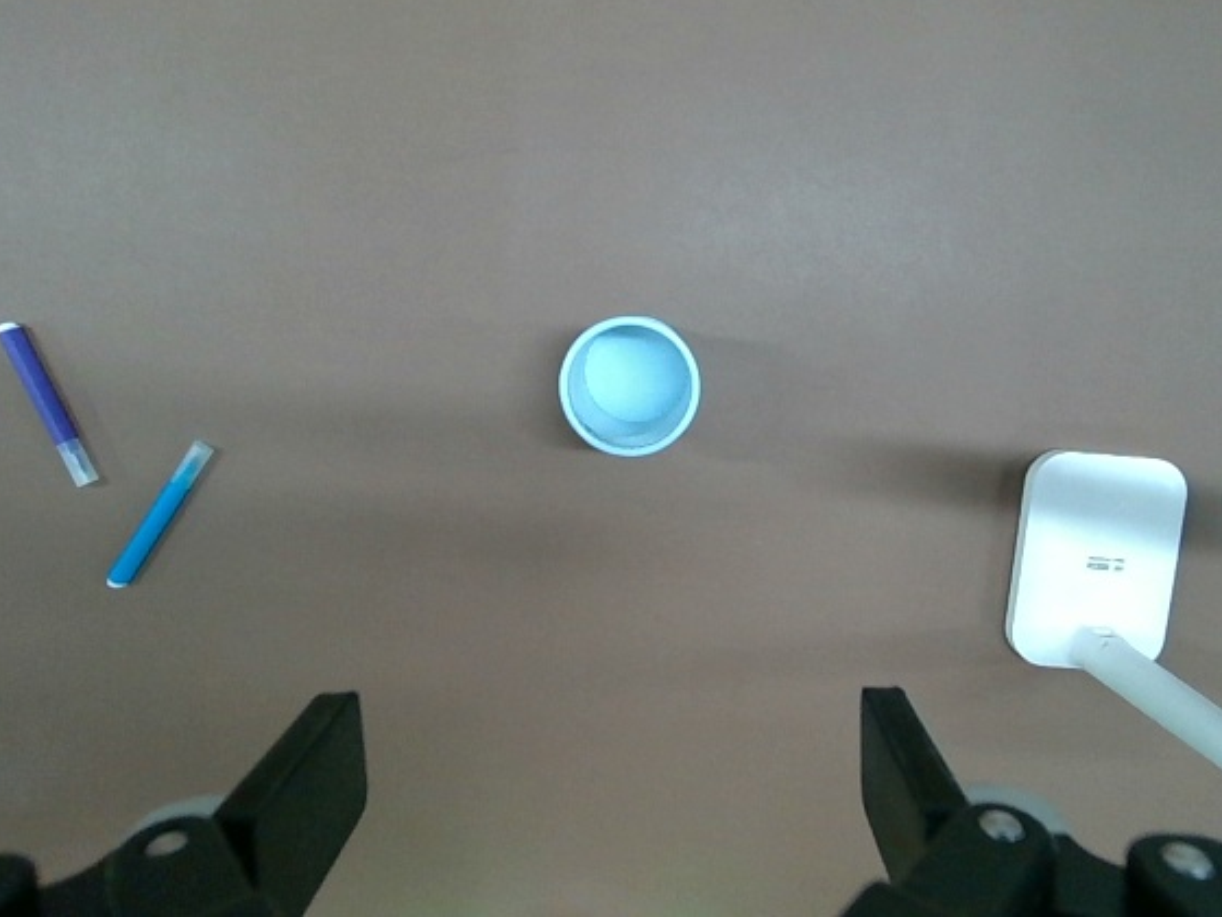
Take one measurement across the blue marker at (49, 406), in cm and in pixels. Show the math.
Actual size ≈ 13.1 cm
Endpoints: (6, 323), (89, 482)
Apparent size = √((89 − 6)² + (482 − 323)²) = 179 px
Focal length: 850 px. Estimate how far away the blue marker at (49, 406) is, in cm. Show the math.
Depth = focal length × actual size / apparent size = 850 × 13.1 / 179 = 62.2 cm
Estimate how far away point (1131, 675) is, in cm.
56.0
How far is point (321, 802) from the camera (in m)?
0.131
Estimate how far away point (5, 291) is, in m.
0.629
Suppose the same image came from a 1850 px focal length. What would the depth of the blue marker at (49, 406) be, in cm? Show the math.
Depth = focal length × actual size / apparent size = 1850 × 13.1 / 179 = 135.4 cm
